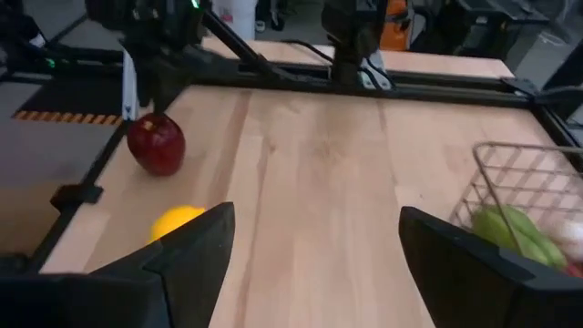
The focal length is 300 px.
For the fingertips to be even with the lemon, the arm must advance 18.9 cm.
To bring the tool in line with the lemon, nudge it left.
